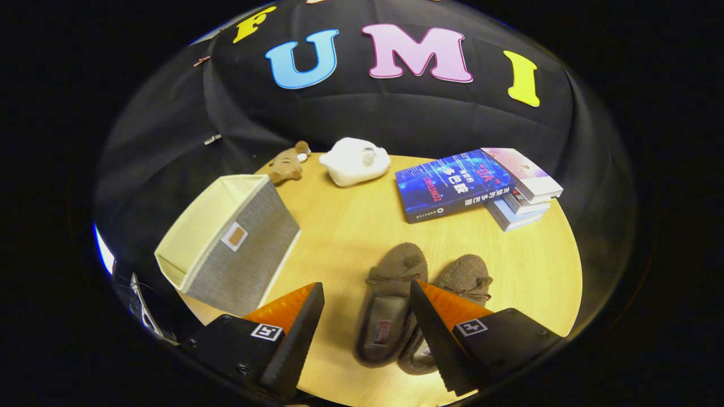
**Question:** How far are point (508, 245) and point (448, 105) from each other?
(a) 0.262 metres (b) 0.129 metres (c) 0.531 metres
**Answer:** c

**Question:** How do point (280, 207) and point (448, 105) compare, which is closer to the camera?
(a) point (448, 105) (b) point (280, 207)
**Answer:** b

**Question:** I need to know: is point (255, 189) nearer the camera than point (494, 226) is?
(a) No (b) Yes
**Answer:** b

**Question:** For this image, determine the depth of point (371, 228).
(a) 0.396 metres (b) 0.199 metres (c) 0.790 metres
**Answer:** a

